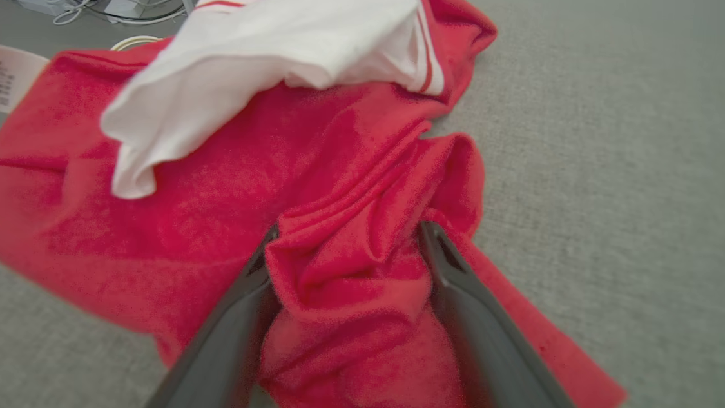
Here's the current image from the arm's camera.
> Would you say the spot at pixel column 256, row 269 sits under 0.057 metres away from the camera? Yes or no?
No.
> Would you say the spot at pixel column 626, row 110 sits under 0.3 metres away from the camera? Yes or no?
Yes.
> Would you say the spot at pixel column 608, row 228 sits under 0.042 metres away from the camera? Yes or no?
No.
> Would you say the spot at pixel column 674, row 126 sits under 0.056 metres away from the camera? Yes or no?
No.
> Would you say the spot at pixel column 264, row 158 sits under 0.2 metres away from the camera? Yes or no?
Yes.
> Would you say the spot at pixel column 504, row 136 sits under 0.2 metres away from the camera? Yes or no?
Yes.
